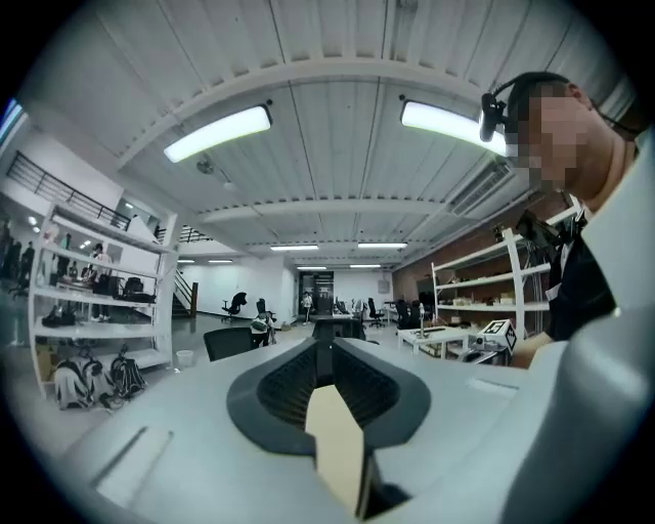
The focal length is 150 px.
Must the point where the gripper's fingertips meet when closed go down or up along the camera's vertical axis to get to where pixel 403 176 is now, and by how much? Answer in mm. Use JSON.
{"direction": "up", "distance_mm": 1220}

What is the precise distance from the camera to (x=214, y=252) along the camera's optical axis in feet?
14.793

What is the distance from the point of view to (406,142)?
1335 millimetres

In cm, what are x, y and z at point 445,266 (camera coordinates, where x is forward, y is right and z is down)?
(269.6, 243.0, 12.9)

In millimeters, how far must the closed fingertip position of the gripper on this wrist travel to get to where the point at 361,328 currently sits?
917

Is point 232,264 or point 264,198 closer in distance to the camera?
point 264,198

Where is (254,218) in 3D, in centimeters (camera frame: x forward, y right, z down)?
(303.8, -153.0, -88.8)

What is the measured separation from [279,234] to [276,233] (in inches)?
3.32

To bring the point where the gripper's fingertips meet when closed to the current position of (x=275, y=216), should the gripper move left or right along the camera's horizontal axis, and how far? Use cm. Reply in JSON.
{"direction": "left", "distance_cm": 104.6}

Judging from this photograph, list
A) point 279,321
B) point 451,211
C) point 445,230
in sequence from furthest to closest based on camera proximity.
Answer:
1. point 279,321
2. point 445,230
3. point 451,211

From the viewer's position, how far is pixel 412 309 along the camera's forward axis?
12.690 feet

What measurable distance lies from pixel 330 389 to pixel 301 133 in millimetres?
2176

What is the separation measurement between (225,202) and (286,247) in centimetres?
167.3

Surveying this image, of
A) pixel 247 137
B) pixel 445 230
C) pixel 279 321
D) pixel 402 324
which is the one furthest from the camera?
pixel 279 321

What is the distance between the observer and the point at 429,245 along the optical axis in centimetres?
415.3

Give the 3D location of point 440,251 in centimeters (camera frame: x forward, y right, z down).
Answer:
(369.6, 314.5, -25.0)

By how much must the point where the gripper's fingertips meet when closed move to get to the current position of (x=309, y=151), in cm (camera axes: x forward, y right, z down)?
(146.2, -20.5, -131.3)

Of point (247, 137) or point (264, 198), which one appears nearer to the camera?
point (247, 137)

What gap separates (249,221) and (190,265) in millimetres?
4464

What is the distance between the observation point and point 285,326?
5082mm

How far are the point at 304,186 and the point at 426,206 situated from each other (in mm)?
2087

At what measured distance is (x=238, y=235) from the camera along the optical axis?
3921 mm

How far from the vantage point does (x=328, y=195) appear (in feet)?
7.916

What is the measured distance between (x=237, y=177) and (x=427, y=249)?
515.3cm

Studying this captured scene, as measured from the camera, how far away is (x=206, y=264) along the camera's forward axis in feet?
16.902

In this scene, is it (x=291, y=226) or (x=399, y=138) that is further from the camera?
(x=291, y=226)

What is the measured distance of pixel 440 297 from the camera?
3.335 metres
